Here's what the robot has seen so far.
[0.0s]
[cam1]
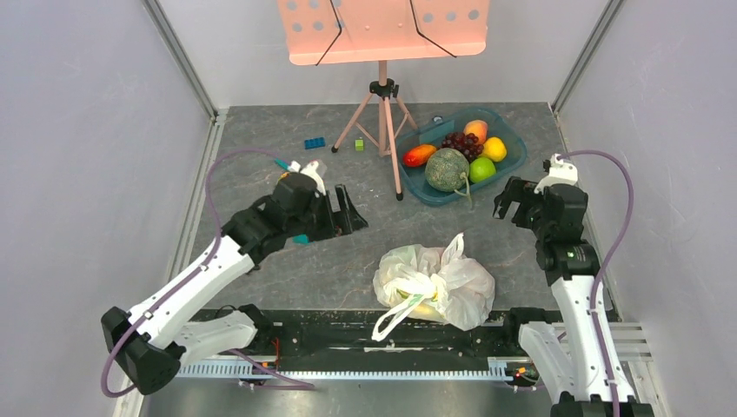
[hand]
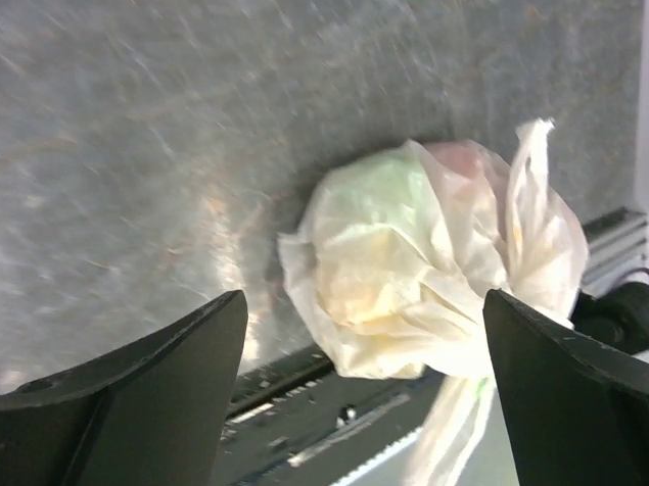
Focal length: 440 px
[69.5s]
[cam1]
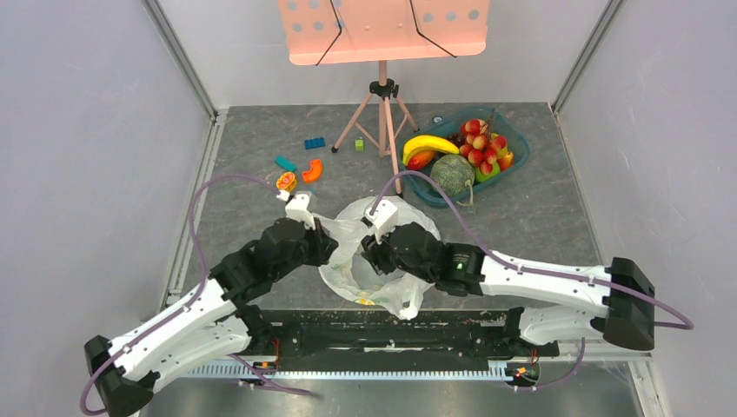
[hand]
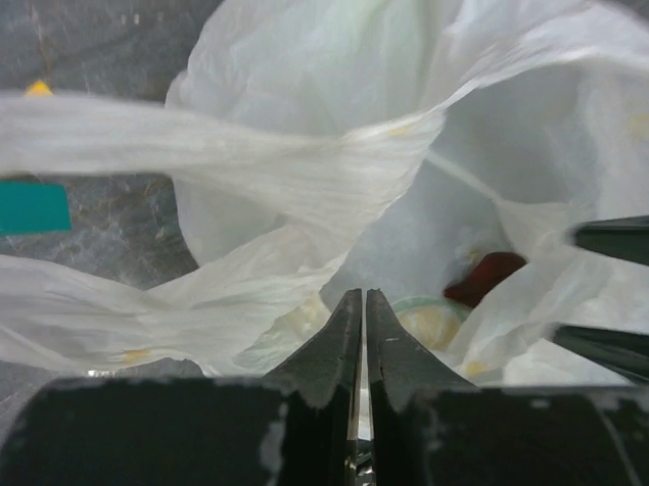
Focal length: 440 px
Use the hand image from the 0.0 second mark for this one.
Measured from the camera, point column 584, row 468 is 75 mm away.
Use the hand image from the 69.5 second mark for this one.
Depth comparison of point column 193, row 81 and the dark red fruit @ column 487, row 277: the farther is the dark red fruit @ column 487, row 277.
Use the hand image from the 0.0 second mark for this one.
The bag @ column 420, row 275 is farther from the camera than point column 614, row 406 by 231 mm.
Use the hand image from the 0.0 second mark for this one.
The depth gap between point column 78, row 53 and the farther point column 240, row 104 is 51 mm.
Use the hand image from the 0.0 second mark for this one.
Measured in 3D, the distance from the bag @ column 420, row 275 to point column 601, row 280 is 487 mm.
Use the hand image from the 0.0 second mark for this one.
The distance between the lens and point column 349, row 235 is 305 mm.
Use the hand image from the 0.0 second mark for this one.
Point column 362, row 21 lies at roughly 355 mm from the camera.
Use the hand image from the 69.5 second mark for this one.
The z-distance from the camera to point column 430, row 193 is 338 mm.
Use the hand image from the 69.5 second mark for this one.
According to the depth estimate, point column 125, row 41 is 279 mm from the camera.
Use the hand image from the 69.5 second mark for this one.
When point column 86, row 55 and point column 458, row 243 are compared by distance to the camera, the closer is point column 86, row 55.
